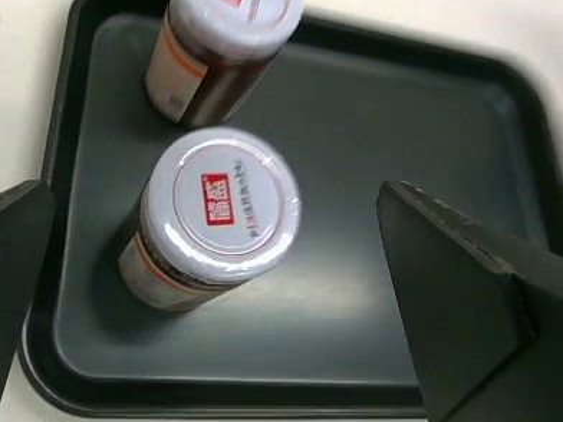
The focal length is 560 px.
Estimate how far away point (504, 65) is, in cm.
41.4
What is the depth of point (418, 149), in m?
0.384
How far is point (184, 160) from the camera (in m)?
0.220
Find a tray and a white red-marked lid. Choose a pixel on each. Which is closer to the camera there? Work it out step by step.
Tray: pixel (361, 108), depth ~ 38.2 cm
White red-marked lid: pixel (223, 205), depth ~ 21.6 cm
Comparison: 21.6 < 38.2
Closer: white red-marked lid
